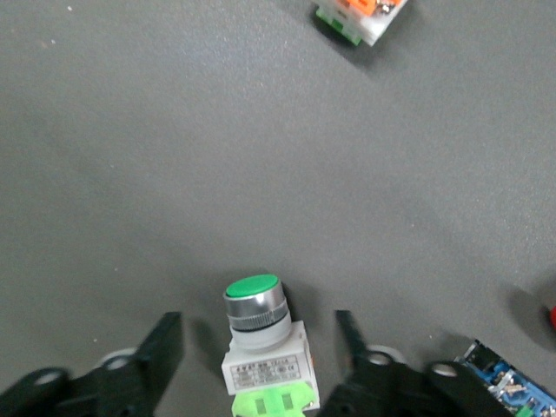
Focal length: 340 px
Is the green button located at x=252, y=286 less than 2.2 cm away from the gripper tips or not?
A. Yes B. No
B. No
